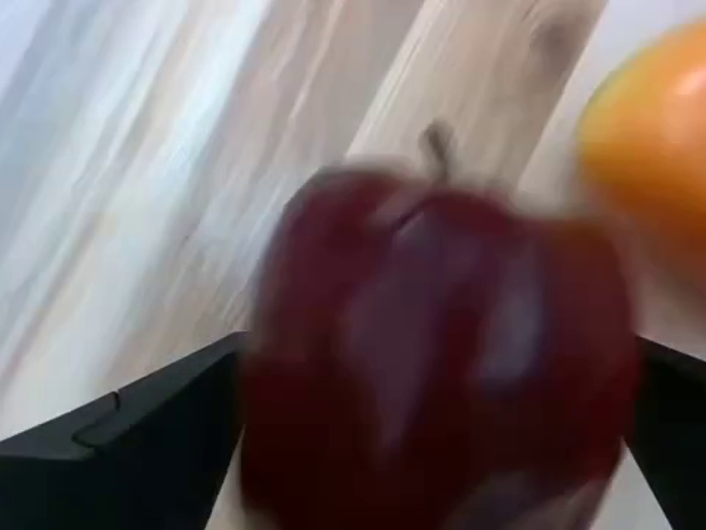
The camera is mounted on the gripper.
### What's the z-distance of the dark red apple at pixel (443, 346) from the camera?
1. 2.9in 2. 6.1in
1

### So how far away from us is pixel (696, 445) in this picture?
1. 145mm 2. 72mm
2

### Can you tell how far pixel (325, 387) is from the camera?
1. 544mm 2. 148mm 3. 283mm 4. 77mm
4

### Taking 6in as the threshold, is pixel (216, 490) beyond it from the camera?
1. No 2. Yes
1

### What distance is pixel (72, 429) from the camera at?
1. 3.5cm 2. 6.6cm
2

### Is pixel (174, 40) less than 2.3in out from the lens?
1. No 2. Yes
1

